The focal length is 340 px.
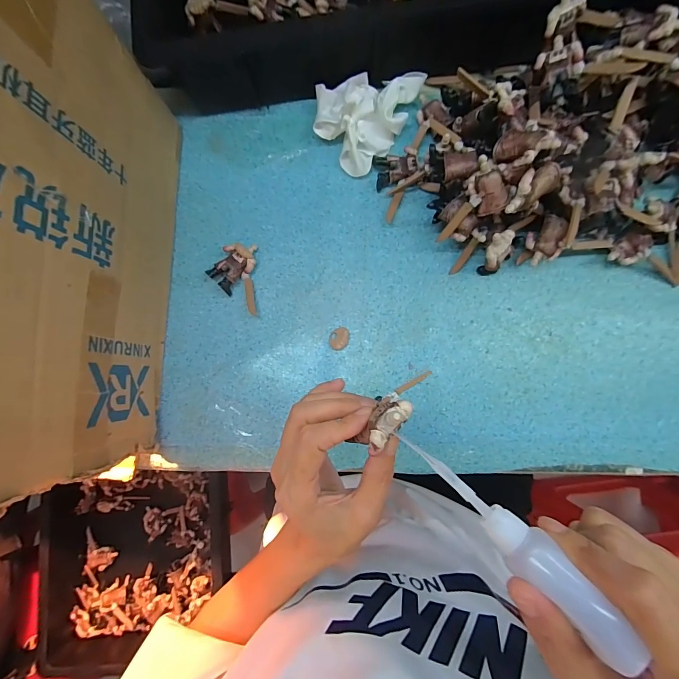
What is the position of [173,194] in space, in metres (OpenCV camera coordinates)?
(-0.188, -0.165, 0.392)

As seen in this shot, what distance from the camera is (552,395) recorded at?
13.92 inches

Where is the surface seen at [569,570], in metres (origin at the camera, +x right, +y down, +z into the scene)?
(0.093, 0.094, 0.140)

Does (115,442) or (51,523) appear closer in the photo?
(115,442)

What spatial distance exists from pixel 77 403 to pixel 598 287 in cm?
48.3

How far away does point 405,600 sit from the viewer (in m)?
0.258

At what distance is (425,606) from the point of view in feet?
0.841

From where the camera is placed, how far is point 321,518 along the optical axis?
206 millimetres

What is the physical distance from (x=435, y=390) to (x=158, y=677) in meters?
0.323

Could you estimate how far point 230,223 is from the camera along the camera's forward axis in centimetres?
39.3

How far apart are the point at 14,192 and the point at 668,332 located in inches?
21.84

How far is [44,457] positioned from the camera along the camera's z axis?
0.731ft

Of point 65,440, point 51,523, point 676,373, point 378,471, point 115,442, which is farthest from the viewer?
point 51,523

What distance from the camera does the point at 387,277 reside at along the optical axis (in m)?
0.374

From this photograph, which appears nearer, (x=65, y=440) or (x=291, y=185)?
(x=65, y=440)

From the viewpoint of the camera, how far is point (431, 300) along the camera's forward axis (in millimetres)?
369

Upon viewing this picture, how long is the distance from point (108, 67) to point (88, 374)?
249mm

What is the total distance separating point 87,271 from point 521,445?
0.417 m

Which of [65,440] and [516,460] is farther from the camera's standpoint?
[516,460]

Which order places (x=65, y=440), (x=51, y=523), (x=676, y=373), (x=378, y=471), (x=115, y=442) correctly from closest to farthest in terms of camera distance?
(x=378, y=471), (x=65, y=440), (x=115, y=442), (x=676, y=373), (x=51, y=523)

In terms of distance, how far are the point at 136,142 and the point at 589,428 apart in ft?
1.696

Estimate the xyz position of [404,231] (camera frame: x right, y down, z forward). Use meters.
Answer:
(0.071, -0.118, 0.377)

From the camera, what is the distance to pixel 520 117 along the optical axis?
0.302m
